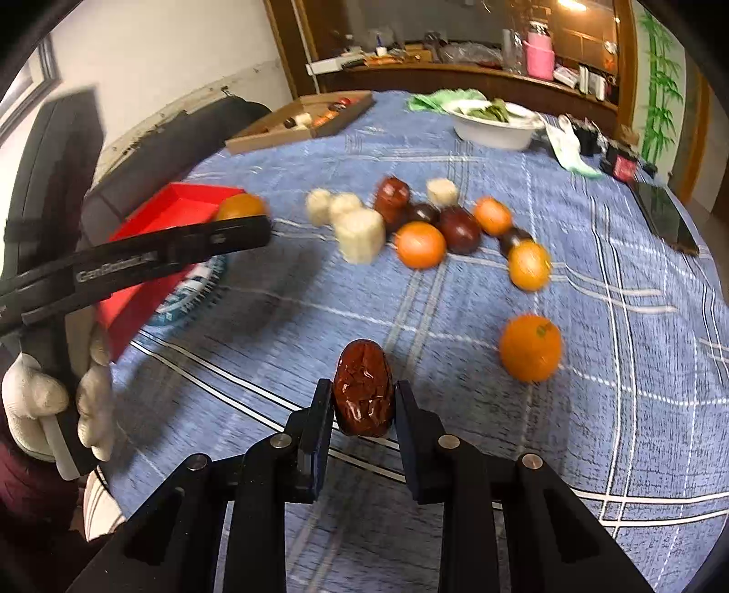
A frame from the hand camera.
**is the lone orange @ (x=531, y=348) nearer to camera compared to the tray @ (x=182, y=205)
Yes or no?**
yes

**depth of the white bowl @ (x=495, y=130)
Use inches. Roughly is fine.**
10 inches

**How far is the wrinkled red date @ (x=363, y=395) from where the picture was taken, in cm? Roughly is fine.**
10 centimetres

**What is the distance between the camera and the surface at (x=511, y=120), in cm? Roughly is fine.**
28 centimetres

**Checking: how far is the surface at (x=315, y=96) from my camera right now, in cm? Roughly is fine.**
55 centimetres

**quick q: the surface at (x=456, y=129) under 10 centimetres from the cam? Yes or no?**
no

